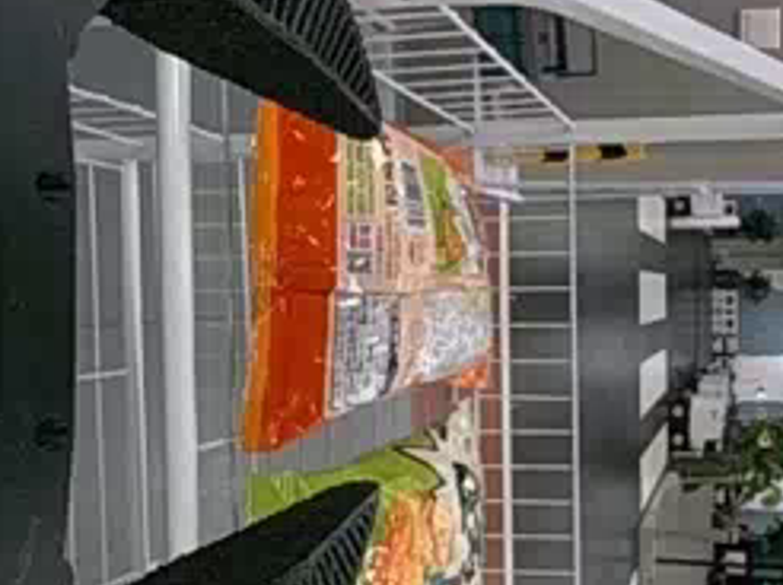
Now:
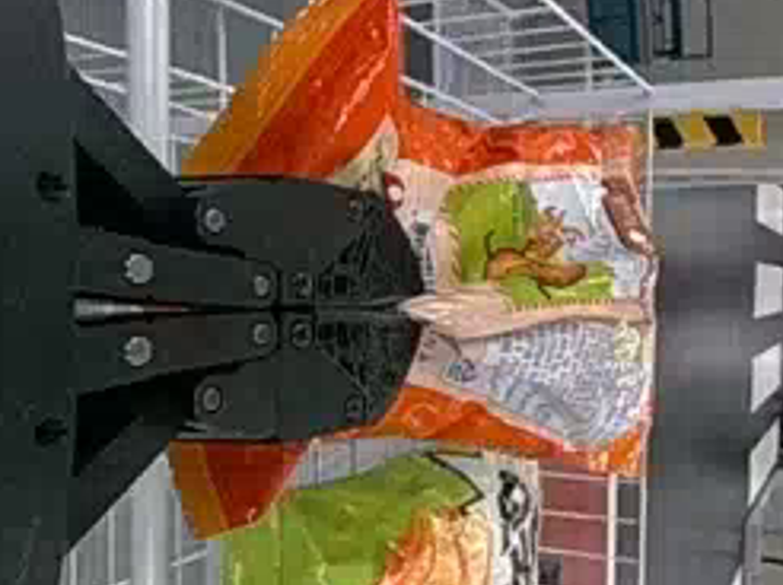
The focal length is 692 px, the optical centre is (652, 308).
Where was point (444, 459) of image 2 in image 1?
[410, 452]
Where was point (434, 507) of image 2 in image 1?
[410, 491]
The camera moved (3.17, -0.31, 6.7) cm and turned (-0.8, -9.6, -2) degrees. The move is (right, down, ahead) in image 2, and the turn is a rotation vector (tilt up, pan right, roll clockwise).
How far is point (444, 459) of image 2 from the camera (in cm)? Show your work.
Same point in image 1: (410, 452)
Lens distortion: small
With the camera's turn undone = (410, 452) rotated by (0.8, 9.6, 2) degrees = (530, 430)
Disparity in x = 530 - 444 = 86 px
Pixels from centre = 530 - 652 = -122 px
Depth = (focal length * move right - pixels from centre * move ahead) / disparity = (692 * 3.17 - (-122) * 6.7) / 86 = (2193.64 - (-817.4)) / 86 = 3011.04 / 86 = 35.0 cm
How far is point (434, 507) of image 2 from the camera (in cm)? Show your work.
Same point in image 1: (410, 491)
Lens distortion: small
With the camera's turn undone = (410, 491) rotated by (0.8, 9.6, 2) degrees = (529, 467)
Disparity in x = 529 - 434 = 95 px
Pixels from centre = 529 - 652 = -123 px
Depth = (focal length * move right - pixels from centre * move ahead) / disparity = (692 * 3.17 - (-123) * 6.7) / 95 = (2193.64 - (-824.1)) / 95 = 3017.74 / 95 = 31.8 cm
